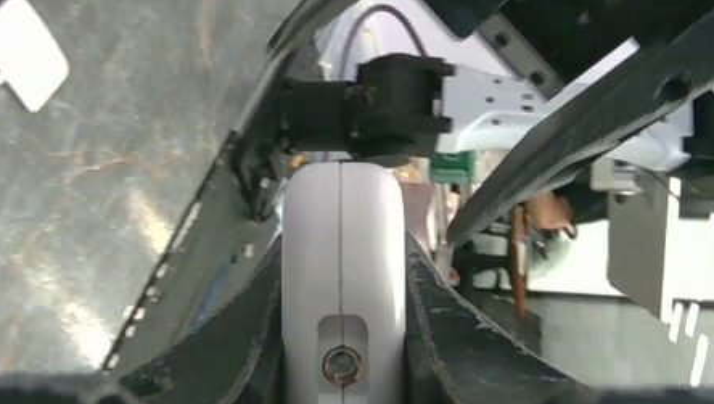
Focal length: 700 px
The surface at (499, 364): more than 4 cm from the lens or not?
yes

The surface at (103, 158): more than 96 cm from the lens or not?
no

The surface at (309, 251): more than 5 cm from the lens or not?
yes

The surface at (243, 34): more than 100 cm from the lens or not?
no

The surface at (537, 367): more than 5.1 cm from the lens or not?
yes

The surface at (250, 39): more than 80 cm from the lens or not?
no

